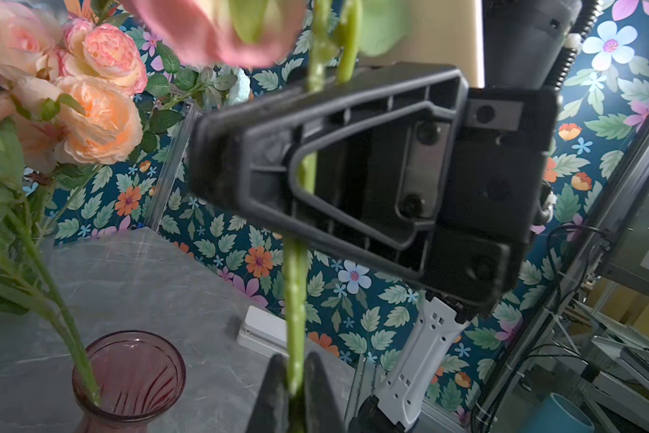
[request] If the photo is rotated 90 degrees clockwise, which ends up farther left: the vase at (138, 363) or the peach bloom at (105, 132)?
[reply] The vase.
[request] If the image were rotated 180 degrees, which side would the peach bloom be on, right or left?
[reply] Right.
[request] Which sideways error, left or right from the camera's view, does the peach bloom have when the gripper is the reference?
[reply] Left.
[request] If your eyes travel up the frame, which of the peach bloom or the vase is the final one they meet?
[reply] The peach bloom.
